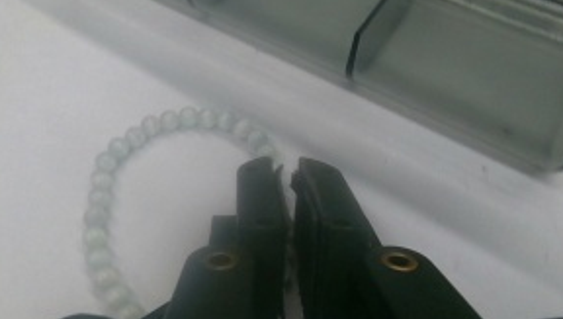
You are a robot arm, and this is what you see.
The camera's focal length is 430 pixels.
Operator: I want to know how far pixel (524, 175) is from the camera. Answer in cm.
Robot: Around 12.5 cm.
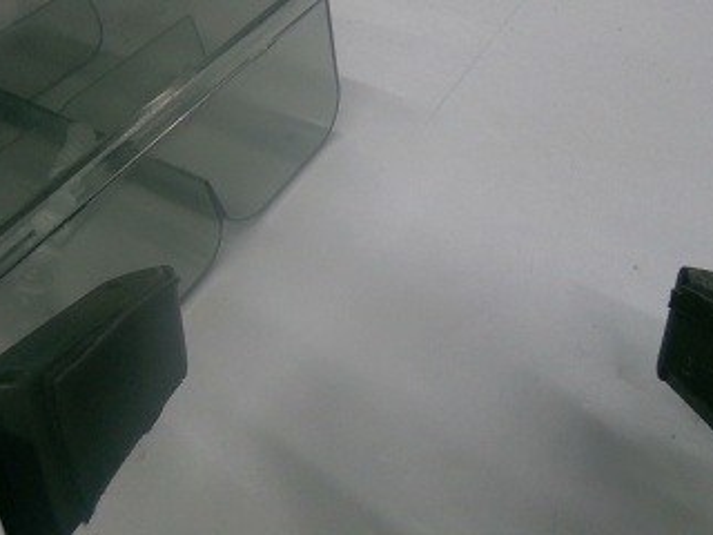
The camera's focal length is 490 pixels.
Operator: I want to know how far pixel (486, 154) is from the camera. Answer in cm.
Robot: Around 15.5 cm.
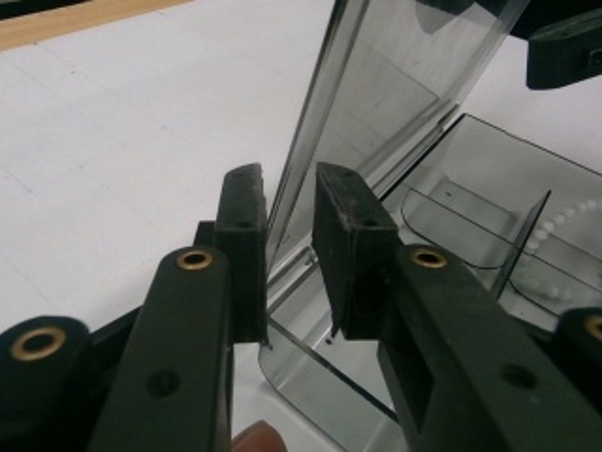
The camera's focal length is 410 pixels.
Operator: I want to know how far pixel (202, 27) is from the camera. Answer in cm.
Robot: Around 37.6 cm.
